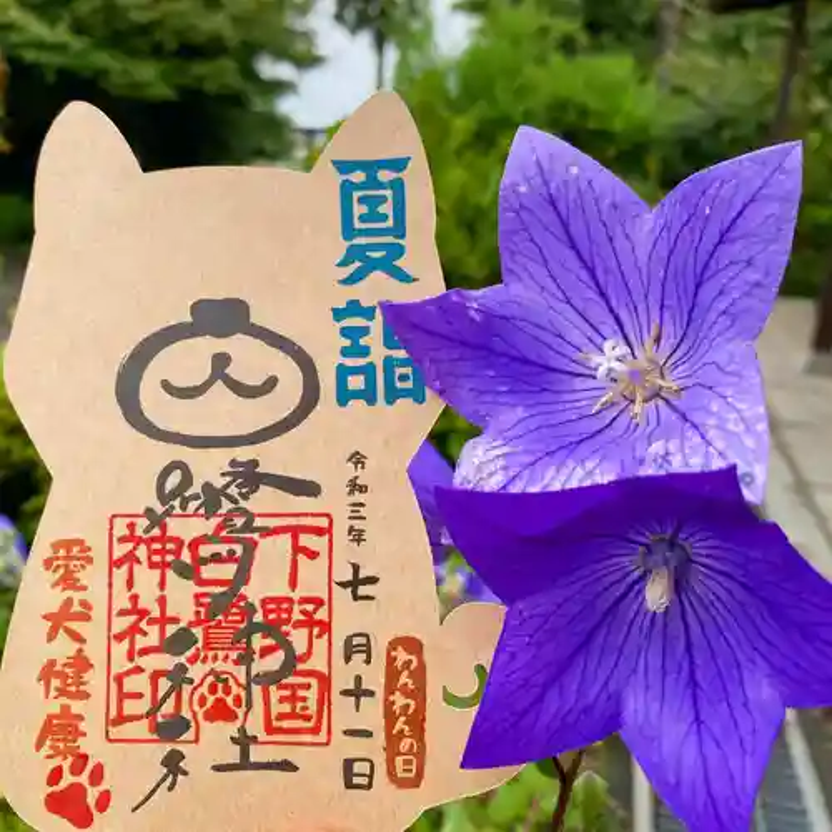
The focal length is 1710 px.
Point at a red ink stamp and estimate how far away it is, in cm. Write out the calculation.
Location: (215, 636)
Edge pixels: (108, 648), (331, 604)
Apparent span = √((331 − 108)² + (648 − 604)²) = 227 px
Actual span ≈ 4.7 cm
Distance = focal length × actual span / apparent span = 1710 × 4.7 / 227 = 35.4 cm
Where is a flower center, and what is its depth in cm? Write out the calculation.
Location: (633, 375)
Edge pixels: (583, 356), (681, 391)
Apparent span = √((681 − 583)² + (391 − 356)²) = 104 px
Actual span ≈ 1.8 cm
Distance = focal length × actual span / apparent span = 1710 × 1.8 / 104 = 29.6 cm
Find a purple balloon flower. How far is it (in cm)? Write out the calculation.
Location: (614, 321)
Edge pixels: (458, 465), (797, 195)
Apparent span = √((797 − 458)² + (465 − 195)²) = 433 px
Actual span ≈ 7.5 cm
Distance = focal length × actual span / apparent span = 1710 × 7.5 / 433 = 29.6 cm
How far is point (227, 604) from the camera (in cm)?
35.2
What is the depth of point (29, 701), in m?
0.353
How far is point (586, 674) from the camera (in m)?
0.293
